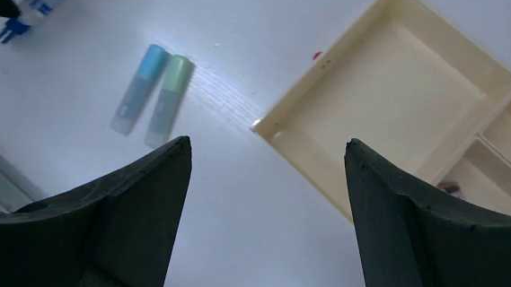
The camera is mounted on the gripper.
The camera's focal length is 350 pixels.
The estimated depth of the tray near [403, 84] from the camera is 42 cm.
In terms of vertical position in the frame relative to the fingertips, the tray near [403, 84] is further up.
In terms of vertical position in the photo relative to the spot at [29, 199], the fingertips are further up.
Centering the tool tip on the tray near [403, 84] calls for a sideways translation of 15 cm to the right.
